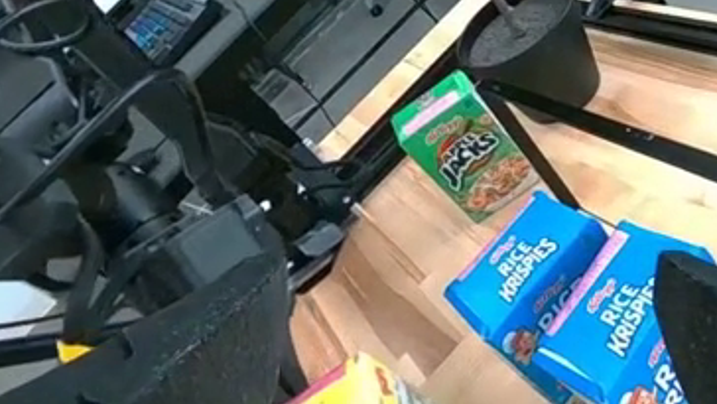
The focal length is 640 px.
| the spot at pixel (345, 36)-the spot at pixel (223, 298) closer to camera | The spot at pixel (223, 298). |
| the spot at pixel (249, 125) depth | 108cm. |
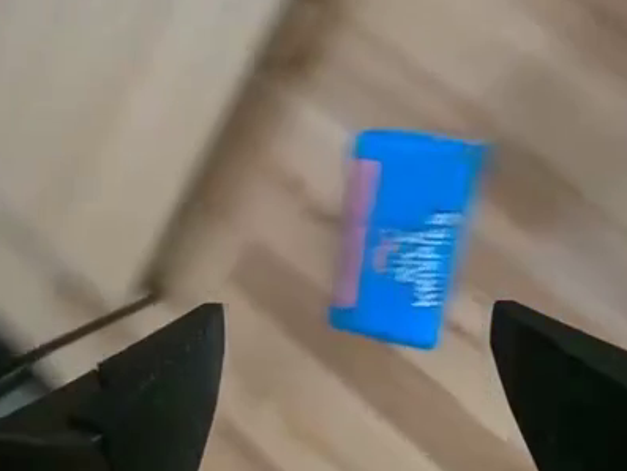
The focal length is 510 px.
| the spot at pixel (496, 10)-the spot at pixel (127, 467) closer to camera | The spot at pixel (127, 467). |
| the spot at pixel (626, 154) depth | 25cm. |
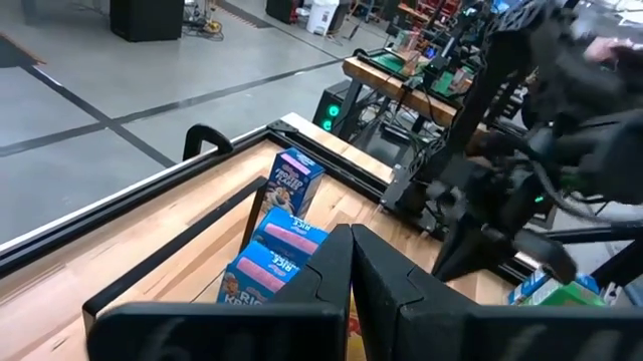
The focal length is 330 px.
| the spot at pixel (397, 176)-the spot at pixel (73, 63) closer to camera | The spot at pixel (397, 176). |
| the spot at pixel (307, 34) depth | 526cm. |
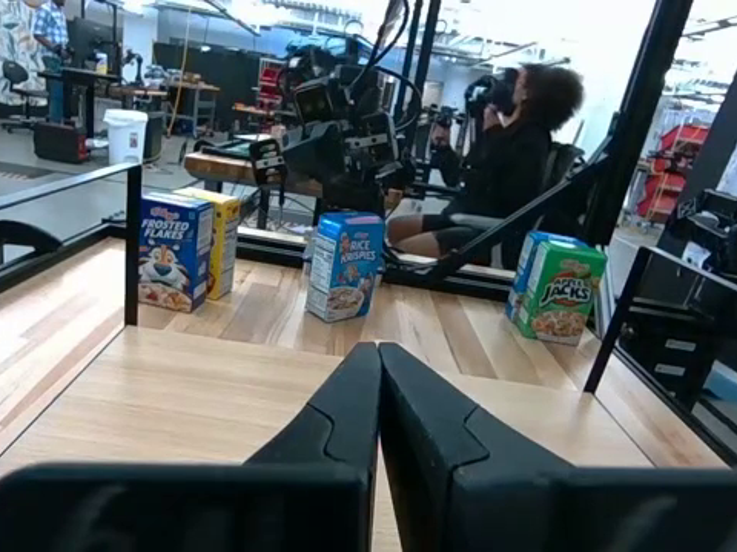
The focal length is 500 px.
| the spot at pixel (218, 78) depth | 404cm. |
